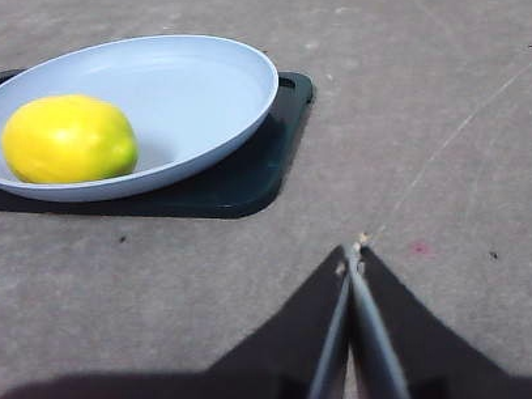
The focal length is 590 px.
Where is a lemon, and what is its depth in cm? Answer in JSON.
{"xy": [63, 139], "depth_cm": 30.8}
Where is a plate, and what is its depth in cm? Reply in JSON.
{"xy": [194, 96], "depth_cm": 42.6}
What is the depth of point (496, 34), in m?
0.52
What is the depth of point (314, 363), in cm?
8.1
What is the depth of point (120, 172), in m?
0.32
